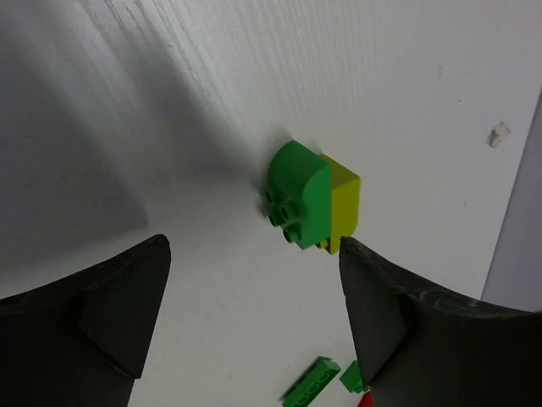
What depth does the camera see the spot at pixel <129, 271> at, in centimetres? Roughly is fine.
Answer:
11
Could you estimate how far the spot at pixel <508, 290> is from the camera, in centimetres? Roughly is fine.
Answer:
46
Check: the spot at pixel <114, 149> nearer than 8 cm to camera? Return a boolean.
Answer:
False
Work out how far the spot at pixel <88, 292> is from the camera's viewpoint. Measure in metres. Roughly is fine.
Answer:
0.08
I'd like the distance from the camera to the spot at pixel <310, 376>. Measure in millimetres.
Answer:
328
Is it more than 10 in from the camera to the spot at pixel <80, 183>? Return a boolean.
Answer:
False
